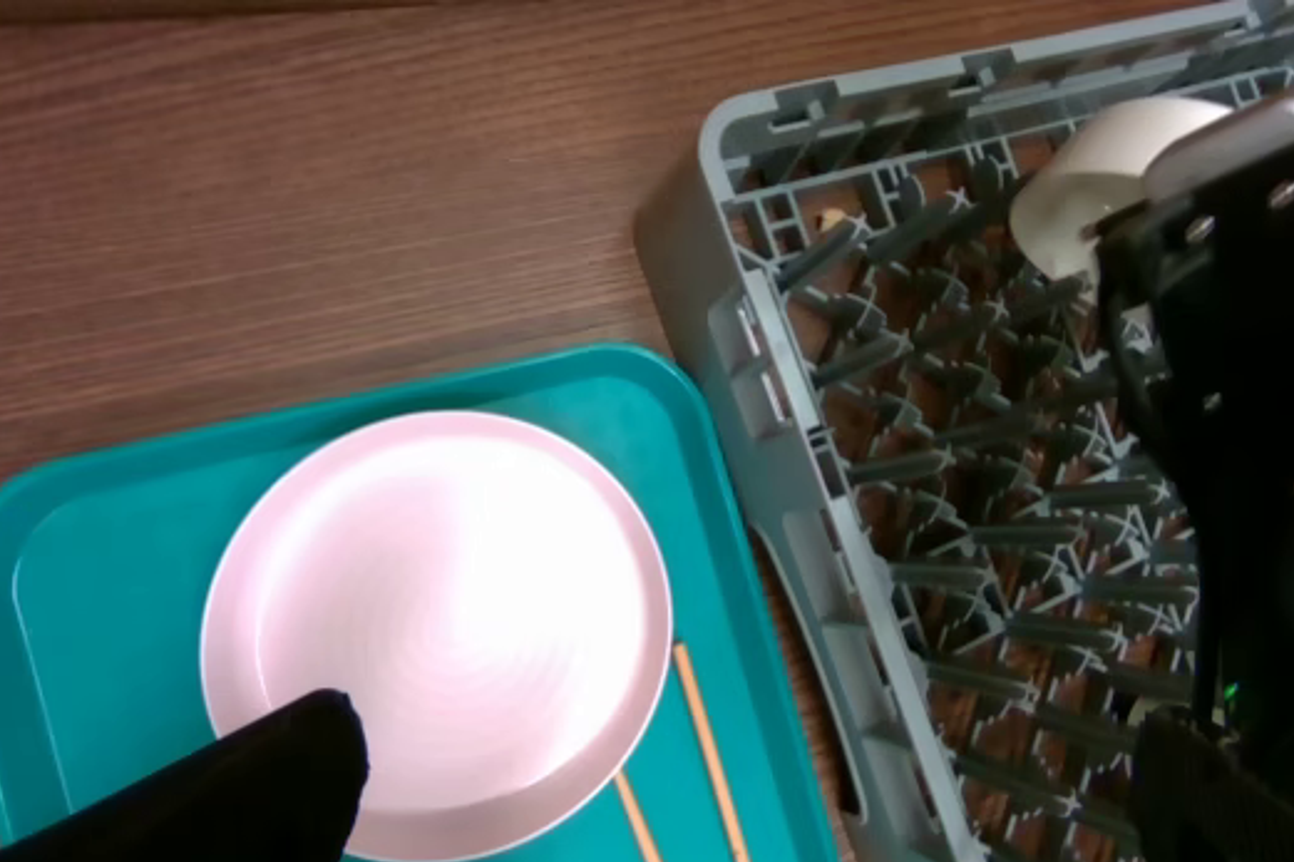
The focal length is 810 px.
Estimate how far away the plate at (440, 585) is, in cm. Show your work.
Physical size ≈ 18.5 cm
Edges: (278, 480), (607, 778)
Size in the image = sqrt((607 - 278)^2 + (778 - 480)^2) = 444 px
Distance from the camera = focal length * physical size / size in the image = 810 * 18.5 / 444 = 33.8 cm
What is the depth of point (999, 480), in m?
0.429
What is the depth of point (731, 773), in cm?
38.6
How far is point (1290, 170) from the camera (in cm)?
20.7
